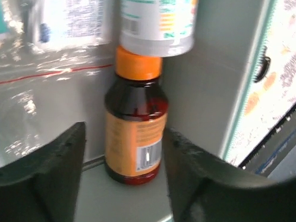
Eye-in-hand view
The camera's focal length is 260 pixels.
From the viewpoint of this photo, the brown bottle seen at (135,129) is 167 mm away.
